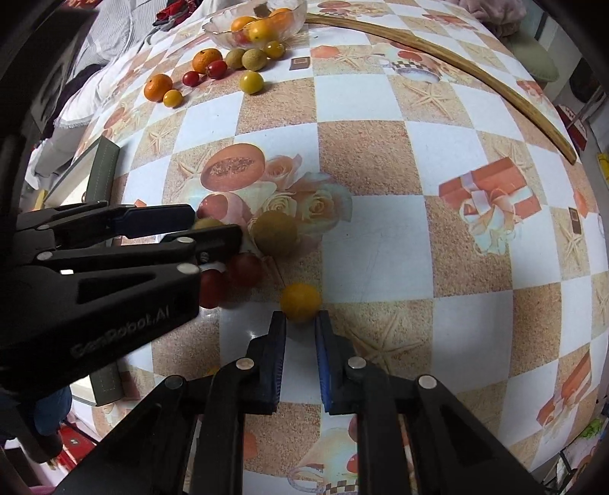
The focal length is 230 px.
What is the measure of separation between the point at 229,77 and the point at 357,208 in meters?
0.204

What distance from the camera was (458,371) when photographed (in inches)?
4.25

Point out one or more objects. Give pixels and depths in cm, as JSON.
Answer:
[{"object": "tomatoes", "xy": [247, 268], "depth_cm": 13.3}]

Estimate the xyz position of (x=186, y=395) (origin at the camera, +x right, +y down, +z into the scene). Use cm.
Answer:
(-3.7, 4.5, 6.2)

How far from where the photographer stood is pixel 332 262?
0.135 m

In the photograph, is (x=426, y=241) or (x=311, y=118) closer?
(x=426, y=241)

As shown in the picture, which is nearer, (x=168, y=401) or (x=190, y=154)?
(x=168, y=401)

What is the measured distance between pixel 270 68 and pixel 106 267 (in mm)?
232

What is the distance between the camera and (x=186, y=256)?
3.39 inches

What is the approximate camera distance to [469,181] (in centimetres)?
12.5

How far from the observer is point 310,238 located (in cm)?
14.0

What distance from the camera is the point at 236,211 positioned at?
153 millimetres

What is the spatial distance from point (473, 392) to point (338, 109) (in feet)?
0.735

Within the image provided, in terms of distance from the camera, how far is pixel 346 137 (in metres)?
0.147

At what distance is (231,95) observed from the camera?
0.587 ft

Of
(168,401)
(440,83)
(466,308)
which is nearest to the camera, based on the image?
(168,401)

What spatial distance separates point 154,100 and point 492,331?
1.316 ft

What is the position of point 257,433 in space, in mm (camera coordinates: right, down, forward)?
(-28, 116, 123)
